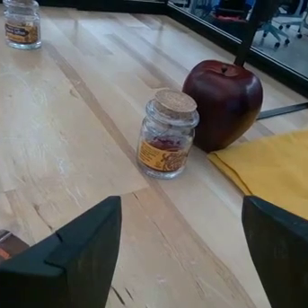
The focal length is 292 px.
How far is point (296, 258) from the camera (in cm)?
7.3
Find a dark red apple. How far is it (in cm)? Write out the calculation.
Pixel: (228, 91)
Edges: (213, 60), (235, 140)
Size in the image = √((235 - 213)² + (140 - 60)²) = 83 px
Actual size ≈ 6.9 cm
Depth = focal length × actual size / size in the image = 292 × 6.9 / 83 = 24.3 cm
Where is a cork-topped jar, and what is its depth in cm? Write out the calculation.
Pixel: (166, 133)
Edges: (156, 177), (178, 91)
Size in the image = √((178 - 156)² + (177 - 91)²) = 89 px
Actual size ≈ 6.6 cm
Depth = focal length × actual size / size in the image = 292 × 6.6 / 89 = 21.7 cm
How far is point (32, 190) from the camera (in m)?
0.194
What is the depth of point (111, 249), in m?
0.087
